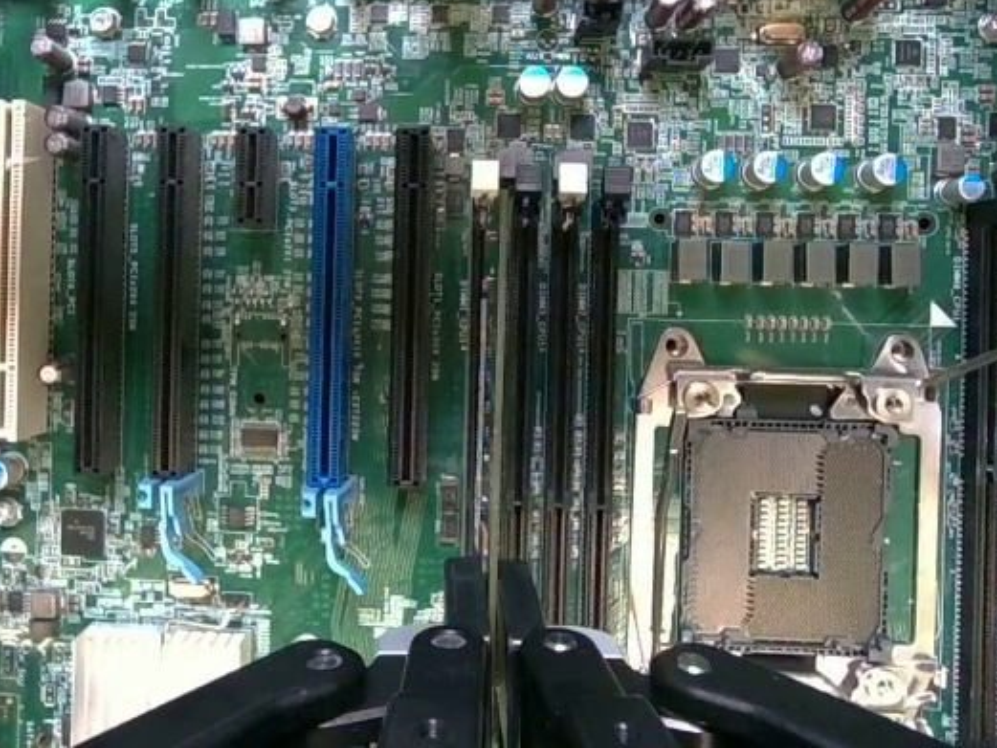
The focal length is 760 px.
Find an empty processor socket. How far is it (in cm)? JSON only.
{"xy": [793, 519], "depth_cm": 19.0}
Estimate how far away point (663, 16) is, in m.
0.187
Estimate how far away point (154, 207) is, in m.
0.200
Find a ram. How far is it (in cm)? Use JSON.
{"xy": [490, 404], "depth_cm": 19.4}
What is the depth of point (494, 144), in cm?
19.6
